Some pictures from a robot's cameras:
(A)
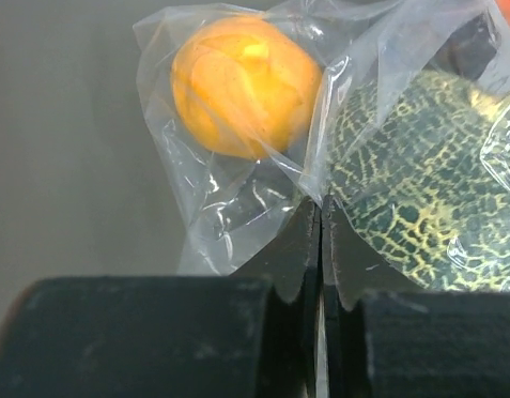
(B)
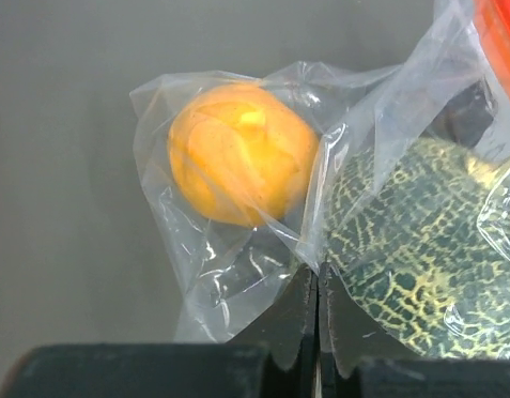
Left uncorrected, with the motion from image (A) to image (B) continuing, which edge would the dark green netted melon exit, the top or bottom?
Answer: bottom
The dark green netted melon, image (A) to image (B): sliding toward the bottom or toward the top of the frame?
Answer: toward the bottom
